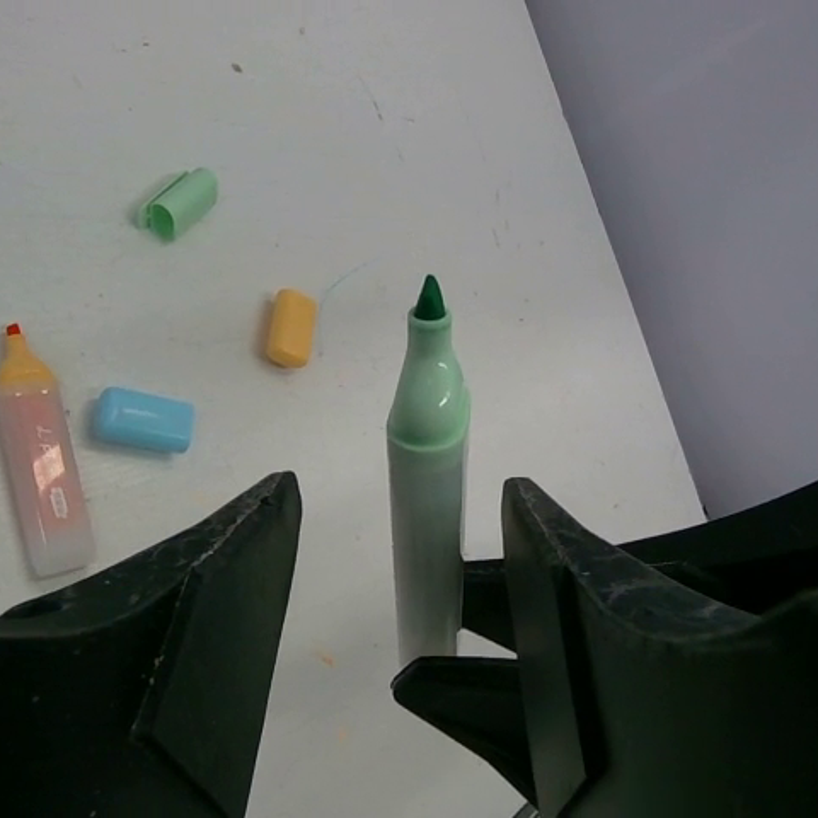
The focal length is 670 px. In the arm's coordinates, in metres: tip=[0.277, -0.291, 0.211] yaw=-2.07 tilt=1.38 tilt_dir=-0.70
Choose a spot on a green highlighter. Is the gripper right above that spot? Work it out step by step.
Green highlighter: at (428, 416)
Going straight down, the gripper lands at: (94, 587)
Gap right in the image: about -0.020 m, after correcting for the viewing angle (in raw pixels, the point is right of the landing spot)
Gap up in the image: about 0.002 m
Image right, in the arm's axes = (cos(yaw), sin(yaw)) = (cos(-2.07), sin(-2.07)) = (-0.479, -0.878)
Image up, in the arm's axes = (-sin(yaw), cos(yaw)) = (0.878, -0.479)
Move = gap right * image right + gap up * image up = -0.020 * (-0.479, -0.878) + 0.002 * (0.878, -0.479) = (0.011, 0.017) m
Goal = tip + move = (0.277, -0.291) + (0.011, 0.017) = (0.288, -0.274) m
Length of the move = sqrt(0.011^2 + 0.017^2) = 0.02025 m
Lined up (within 0.02 m)? 0.02025 >= 0.02, so no
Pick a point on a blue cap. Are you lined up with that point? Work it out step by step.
Blue cap: at (130, 418)
Going straight down, the gripper lands at: (94, 587)
Gap right in the image: about -0.004 m
Gap up in the image: about 0.068 m
Image right, in the arm's axes = (cos(yaw), sin(yaw)) = (cos(-2.07), sin(-2.07)) = (-0.479, -0.878)
Image up, in the arm's axes = (-sin(yaw), cos(yaw)) = (0.878, -0.479)
Move = gap right * image right + gap up * image up = -0.004 * (-0.479, -0.878) + 0.068 * (0.878, -0.479) = (0.062, -0.029) m
Goal = tip + move = (0.277, -0.291) + (0.062, -0.029) = (0.339, -0.320) m
Length of the move = sqrt(0.062^2 + (-0.029)^2) = 0.068 m
Lined up (within 0.02 m)? 0.068 >= 0.02, so no
